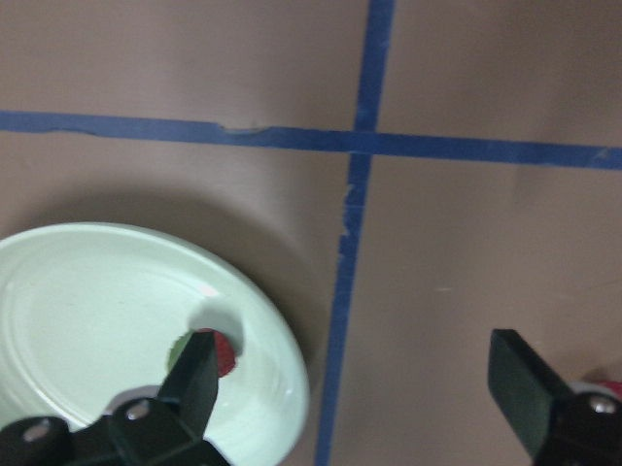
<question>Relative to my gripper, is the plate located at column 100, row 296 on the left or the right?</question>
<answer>Left</answer>
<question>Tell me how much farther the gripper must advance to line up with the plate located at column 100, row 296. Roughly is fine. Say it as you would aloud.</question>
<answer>Eight centimetres</answer>
